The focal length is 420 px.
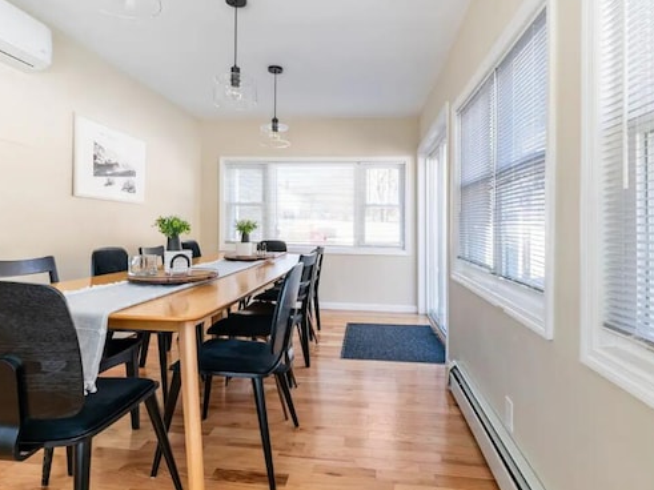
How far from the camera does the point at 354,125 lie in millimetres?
5444

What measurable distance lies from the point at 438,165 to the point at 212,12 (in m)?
2.88

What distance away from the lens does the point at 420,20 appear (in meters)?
2.93

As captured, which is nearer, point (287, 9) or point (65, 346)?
point (65, 346)

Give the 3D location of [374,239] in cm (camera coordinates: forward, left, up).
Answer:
(552, -62, 8)

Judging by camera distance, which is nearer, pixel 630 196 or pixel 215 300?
pixel 630 196

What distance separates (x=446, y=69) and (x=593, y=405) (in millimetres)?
3038

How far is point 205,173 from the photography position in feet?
18.5

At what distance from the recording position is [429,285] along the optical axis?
518 cm

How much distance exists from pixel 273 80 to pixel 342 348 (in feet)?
8.67

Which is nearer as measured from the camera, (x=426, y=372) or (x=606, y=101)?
(x=606, y=101)

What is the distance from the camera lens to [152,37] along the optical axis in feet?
10.4

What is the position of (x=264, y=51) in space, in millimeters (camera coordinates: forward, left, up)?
(3398, 516, 1582)

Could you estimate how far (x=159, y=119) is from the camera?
4545mm

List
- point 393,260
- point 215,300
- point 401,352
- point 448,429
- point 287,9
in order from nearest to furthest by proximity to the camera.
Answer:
point 215,300 → point 448,429 → point 287,9 → point 401,352 → point 393,260

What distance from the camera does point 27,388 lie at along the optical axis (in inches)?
43.4

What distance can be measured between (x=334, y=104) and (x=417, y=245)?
201cm

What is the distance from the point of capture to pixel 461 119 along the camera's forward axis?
290 centimetres

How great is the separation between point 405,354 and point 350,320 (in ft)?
4.41

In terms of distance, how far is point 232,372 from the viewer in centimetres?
172

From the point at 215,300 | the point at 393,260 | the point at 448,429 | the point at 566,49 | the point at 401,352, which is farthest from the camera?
the point at 393,260

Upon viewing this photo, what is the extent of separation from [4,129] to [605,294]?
10.9 ft

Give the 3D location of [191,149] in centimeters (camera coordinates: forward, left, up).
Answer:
(535, 177, 124)
